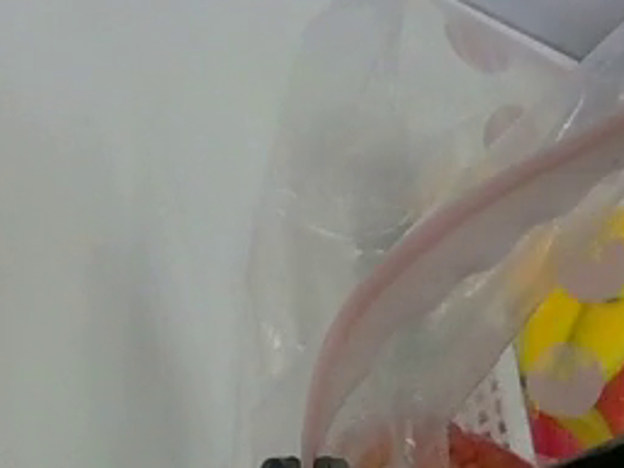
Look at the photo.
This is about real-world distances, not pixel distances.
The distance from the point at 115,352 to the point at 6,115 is 13 centimeters.
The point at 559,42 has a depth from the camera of 90 centimeters.
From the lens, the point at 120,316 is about 44 centimeters away.
